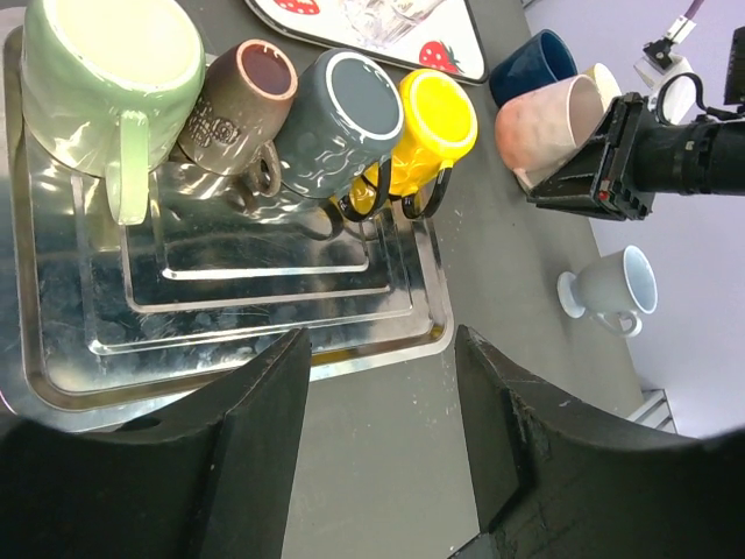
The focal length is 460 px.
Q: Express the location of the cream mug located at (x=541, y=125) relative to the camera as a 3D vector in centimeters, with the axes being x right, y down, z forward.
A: (17.0, -16.1, 47.0)
